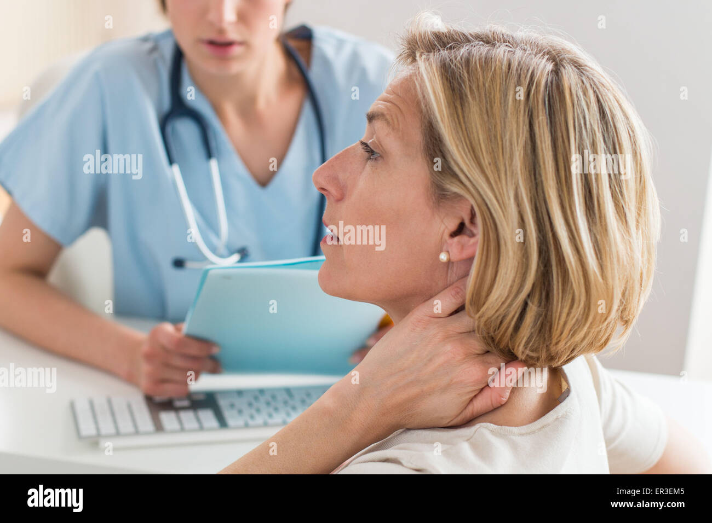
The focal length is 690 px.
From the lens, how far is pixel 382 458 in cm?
64

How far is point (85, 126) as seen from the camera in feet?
4.45

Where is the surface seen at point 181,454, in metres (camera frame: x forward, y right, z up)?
(0.90, -0.23, -0.25)

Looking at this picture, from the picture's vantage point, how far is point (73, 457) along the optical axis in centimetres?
86

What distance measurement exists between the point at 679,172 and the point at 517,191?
140cm

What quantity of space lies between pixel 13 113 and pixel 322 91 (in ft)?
8.97

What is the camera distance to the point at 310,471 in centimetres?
70

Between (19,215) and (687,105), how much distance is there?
1.62m

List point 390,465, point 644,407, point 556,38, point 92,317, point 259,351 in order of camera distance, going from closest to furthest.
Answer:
point 390,465
point 556,38
point 644,407
point 259,351
point 92,317

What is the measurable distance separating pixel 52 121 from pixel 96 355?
1.67 ft

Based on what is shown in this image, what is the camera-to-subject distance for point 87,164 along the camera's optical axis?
1356 millimetres

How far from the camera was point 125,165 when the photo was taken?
1367mm

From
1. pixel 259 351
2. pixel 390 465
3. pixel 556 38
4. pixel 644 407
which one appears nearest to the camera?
pixel 390 465

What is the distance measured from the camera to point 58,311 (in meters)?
1.26

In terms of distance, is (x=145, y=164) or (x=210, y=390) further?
(x=145, y=164)

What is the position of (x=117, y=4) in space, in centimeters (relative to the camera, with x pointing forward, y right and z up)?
(315, -109, 117)

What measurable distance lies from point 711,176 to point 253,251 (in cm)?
123

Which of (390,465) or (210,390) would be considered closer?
(390,465)

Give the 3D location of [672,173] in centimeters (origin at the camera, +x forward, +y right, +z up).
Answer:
(184, 84, 24)

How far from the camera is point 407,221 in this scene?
735mm

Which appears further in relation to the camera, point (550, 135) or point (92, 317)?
point (92, 317)

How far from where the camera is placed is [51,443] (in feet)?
2.92
